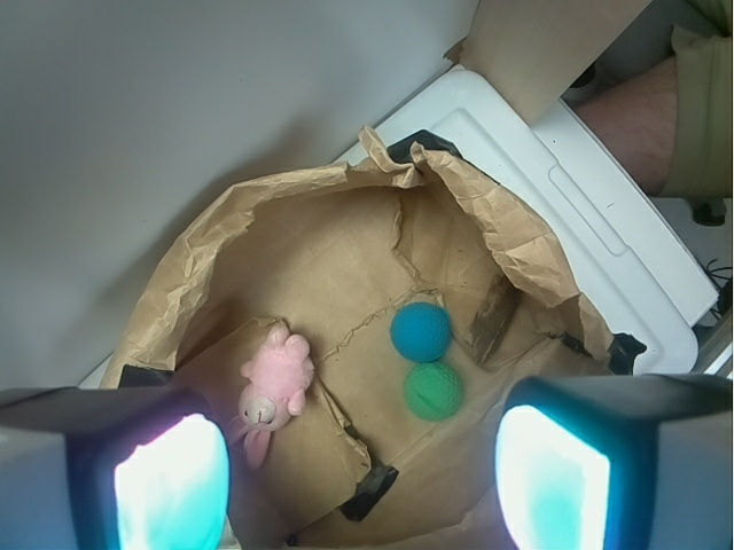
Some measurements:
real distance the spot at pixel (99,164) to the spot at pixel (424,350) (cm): 20.3
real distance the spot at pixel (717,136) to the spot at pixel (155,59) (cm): 53.5
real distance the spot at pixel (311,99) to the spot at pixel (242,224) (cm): 7.9
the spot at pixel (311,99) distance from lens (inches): 8.1
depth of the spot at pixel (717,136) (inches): 14.3
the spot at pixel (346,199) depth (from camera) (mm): 278
